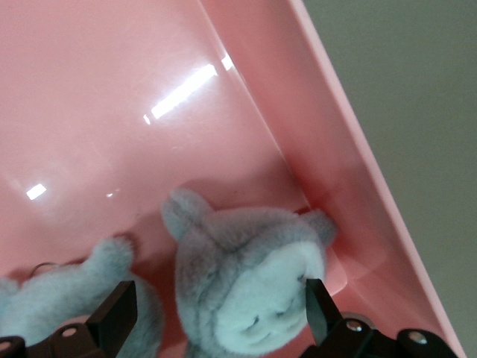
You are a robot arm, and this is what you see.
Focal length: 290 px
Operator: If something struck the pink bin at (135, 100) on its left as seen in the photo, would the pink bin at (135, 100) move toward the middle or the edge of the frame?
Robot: the middle
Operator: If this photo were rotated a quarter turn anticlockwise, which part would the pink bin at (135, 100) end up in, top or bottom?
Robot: bottom
